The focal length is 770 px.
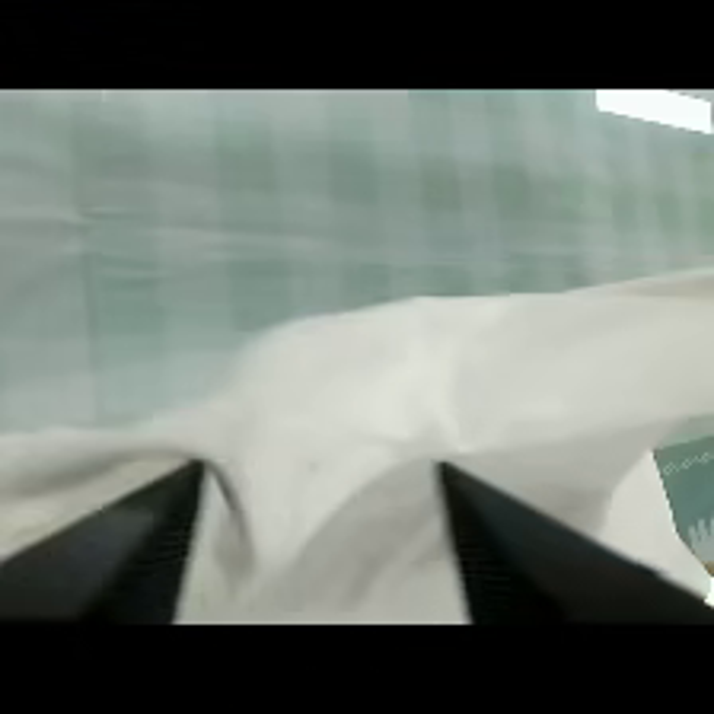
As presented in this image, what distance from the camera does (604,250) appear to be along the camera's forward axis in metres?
0.633

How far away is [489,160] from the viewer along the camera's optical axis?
55.2cm

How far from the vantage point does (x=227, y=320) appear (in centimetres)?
40.4

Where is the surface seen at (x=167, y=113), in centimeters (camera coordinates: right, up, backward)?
(-8.6, 13.3, -39.7)

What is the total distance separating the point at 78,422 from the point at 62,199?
0.104m

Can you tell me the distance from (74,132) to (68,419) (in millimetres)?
137

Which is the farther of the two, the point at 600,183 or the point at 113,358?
the point at 600,183

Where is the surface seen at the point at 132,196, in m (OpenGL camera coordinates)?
(-0.099, 0.086, -0.379)

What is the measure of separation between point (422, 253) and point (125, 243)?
8.07 inches

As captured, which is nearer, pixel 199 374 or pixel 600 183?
pixel 199 374

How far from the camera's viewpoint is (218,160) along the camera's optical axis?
41.1cm

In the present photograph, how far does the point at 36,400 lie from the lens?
1.105 feet

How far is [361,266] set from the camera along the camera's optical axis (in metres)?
0.467

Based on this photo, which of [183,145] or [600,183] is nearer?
[183,145]

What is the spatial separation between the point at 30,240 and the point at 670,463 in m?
0.543

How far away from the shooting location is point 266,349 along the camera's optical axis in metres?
0.413

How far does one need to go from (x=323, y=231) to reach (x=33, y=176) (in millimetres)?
166

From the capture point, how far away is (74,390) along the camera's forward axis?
0.348m

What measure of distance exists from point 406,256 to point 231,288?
135 millimetres

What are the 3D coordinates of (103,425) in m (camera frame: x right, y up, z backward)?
(-0.106, -0.026, -0.356)

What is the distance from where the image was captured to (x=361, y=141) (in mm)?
478
